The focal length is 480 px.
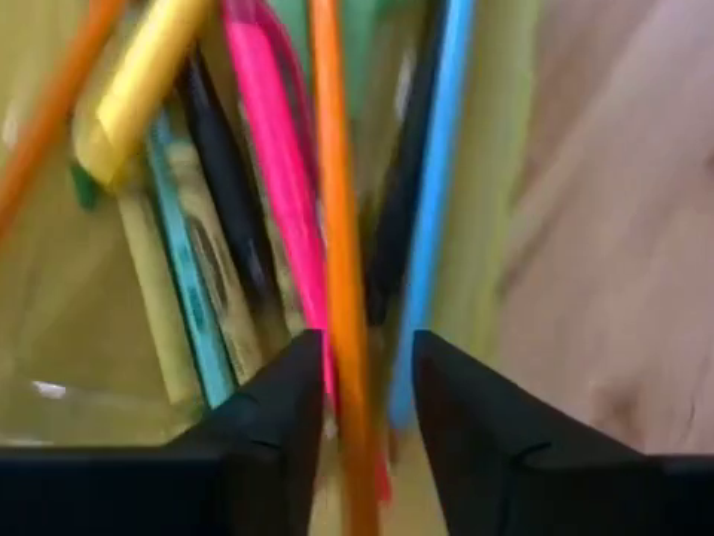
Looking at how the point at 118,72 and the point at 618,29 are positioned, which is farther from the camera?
the point at 618,29

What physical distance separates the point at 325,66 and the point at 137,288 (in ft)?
0.241

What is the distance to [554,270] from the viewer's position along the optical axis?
0.146 m

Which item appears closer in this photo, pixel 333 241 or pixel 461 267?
pixel 333 241

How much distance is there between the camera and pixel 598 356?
0.145 metres

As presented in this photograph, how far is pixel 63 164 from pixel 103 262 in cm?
2.8

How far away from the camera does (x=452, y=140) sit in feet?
0.416

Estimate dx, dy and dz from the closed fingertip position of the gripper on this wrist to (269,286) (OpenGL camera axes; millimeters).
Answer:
(-26, 15, -8)

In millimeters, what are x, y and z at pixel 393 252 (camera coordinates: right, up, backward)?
(9, 4, -124)

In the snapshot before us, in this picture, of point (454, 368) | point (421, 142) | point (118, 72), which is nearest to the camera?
point (454, 368)

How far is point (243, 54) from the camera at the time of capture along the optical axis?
11.4 cm

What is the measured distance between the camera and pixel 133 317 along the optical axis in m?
0.122

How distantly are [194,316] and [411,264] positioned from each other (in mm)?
55

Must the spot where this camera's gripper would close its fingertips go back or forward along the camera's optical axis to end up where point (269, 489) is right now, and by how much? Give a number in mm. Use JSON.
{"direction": "back", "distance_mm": 57}

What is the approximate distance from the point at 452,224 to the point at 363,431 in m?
0.066

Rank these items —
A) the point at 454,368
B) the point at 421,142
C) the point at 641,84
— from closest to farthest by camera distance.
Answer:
1. the point at 454,368
2. the point at 421,142
3. the point at 641,84

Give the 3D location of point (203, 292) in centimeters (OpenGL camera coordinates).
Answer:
(-3.7, -0.6, -11.4)

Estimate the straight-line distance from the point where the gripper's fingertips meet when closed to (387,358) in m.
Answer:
0.014

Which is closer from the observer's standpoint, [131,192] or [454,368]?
[454,368]

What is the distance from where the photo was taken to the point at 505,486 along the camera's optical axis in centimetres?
6.3

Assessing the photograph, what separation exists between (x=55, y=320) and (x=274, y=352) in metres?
0.057

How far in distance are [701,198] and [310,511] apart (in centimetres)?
15.8

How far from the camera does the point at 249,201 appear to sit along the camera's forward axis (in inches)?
4.61

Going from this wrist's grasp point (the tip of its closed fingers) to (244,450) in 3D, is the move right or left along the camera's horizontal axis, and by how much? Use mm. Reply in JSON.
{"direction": "left", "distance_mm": 18}

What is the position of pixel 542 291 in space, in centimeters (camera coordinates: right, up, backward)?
(5.4, -0.7, -14.4)

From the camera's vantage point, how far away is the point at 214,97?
4.64 inches

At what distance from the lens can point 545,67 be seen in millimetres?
158
